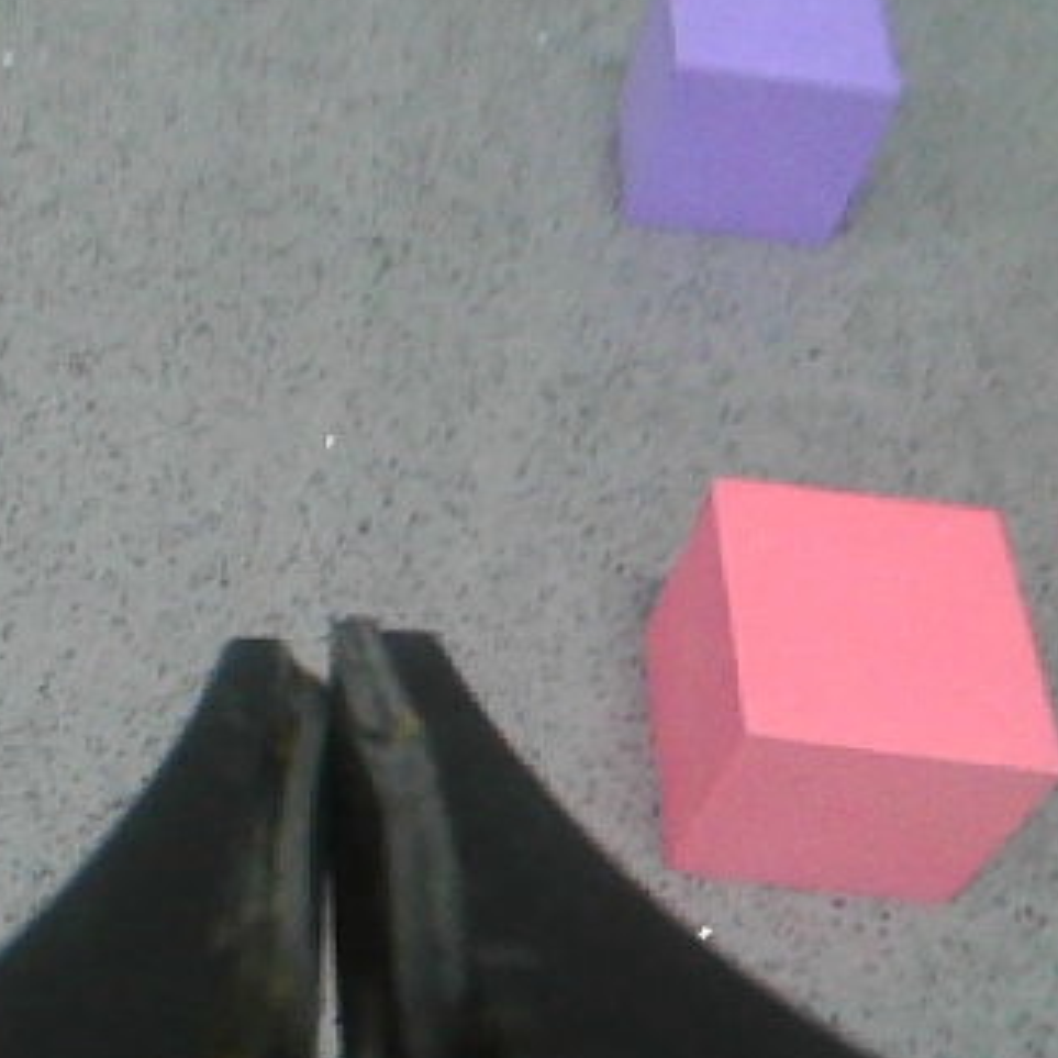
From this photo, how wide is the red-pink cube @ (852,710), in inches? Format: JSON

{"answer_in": 3.4}

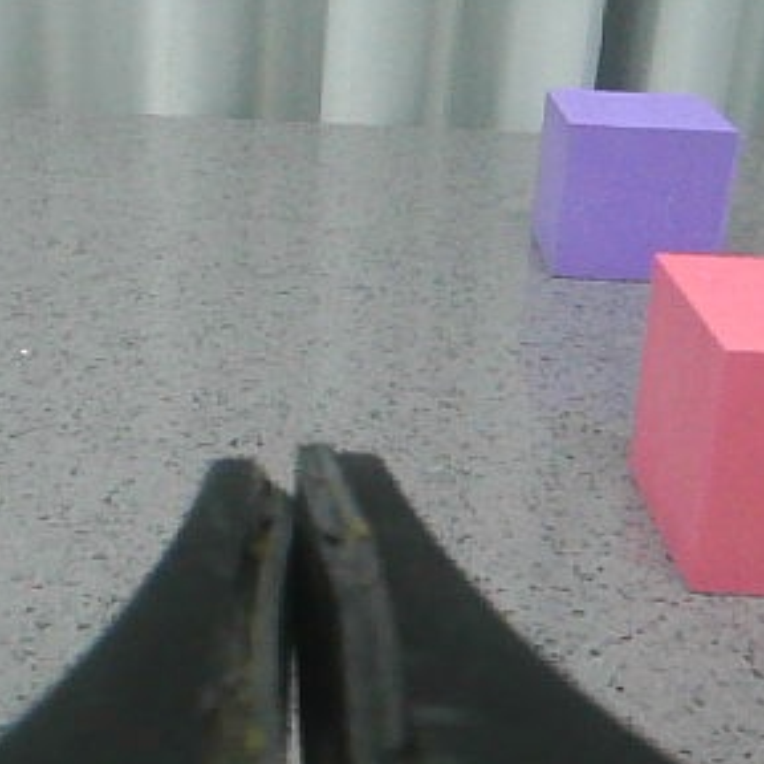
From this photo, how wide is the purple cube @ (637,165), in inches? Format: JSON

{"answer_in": 2.7}

